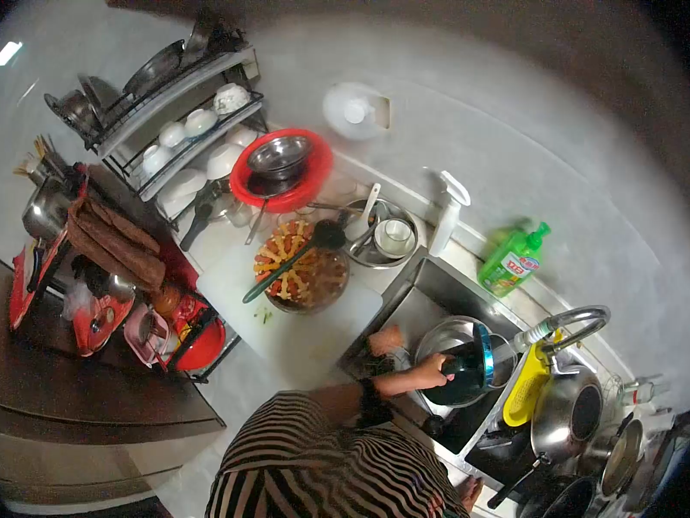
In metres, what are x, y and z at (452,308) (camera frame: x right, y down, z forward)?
(0.341, 0.155, 0.775)

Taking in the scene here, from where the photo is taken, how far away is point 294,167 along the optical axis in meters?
0.762

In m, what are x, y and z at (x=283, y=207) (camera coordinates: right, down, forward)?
(-0.181, -0.154, 0.762)

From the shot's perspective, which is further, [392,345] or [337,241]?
[392,345]

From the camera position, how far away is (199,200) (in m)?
0.823

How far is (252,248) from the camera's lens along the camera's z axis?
2.476 feet

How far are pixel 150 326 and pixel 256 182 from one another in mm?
832

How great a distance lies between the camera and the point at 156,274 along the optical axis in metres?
0.631

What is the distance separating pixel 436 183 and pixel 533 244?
0.961ft

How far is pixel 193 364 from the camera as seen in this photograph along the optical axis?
1.137 metres

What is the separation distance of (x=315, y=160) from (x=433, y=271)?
493mm

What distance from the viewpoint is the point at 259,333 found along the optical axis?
0.641m

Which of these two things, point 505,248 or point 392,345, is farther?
point 392,345

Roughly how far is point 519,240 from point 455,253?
0.217 m

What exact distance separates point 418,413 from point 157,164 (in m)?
1.086

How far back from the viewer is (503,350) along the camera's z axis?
1.571ft

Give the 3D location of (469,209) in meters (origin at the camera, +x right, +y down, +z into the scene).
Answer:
(0.314, -0.123, 0.603)

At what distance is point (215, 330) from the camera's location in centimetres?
121.4

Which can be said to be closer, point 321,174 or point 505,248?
point 505,248

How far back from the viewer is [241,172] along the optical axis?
74.7 centimetres

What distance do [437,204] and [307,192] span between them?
38.0 centimetres
